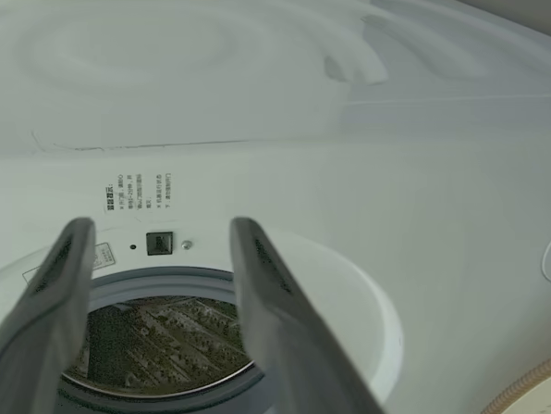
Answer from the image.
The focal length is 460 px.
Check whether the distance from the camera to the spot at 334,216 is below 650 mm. yes
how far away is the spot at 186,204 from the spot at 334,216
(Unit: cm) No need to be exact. 12
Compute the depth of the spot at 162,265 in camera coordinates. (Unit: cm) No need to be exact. 39
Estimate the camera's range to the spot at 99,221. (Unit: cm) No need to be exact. 32
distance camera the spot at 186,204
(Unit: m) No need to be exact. 0.33
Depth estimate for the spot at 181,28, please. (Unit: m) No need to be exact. 0.57
